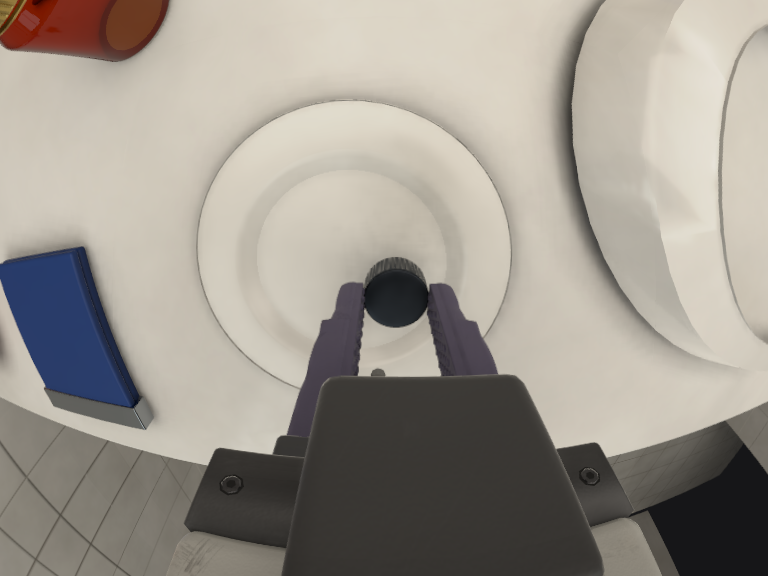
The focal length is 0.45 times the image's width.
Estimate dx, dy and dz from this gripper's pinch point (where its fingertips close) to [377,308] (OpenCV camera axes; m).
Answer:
(-0.009, 0.005, -0.001)

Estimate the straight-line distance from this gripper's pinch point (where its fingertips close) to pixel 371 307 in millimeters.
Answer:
13

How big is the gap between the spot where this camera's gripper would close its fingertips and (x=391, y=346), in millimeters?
75

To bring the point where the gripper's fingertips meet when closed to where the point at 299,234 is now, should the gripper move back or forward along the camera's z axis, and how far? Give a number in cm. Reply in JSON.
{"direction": "forward", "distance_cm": 3.6}

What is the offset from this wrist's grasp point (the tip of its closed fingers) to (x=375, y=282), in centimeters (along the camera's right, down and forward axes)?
(-1.0, -0.8, -0.7)

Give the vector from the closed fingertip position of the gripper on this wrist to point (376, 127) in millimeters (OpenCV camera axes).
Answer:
(-10, -91, 3)

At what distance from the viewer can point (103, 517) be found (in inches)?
23.29

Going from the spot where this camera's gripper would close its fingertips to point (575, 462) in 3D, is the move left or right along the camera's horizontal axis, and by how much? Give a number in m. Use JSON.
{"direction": "right", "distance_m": 0.032}

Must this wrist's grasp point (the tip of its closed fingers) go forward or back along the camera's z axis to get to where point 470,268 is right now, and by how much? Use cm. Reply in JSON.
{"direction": "forward", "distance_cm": 3.7}

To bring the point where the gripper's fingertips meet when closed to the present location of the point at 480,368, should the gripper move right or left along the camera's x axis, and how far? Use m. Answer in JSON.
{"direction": "right", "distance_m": 0.024}

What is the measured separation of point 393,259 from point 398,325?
0.108ft

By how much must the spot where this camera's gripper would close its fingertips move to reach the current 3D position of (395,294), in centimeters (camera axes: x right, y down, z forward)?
(0.0, -0.2, -0.4)

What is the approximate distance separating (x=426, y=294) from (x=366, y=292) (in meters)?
0.029

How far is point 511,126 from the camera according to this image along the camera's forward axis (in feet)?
0.595

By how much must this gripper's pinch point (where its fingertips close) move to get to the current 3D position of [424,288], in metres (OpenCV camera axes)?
(0.013, -0.005, -0.005)

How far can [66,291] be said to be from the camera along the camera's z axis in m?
0.205

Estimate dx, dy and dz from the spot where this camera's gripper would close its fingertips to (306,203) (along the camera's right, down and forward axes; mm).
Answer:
(-52, -55, 28)

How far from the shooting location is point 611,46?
0.130m

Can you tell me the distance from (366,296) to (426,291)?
29mm

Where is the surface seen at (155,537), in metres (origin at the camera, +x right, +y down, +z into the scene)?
(-0.798, 0.871, 0.795)
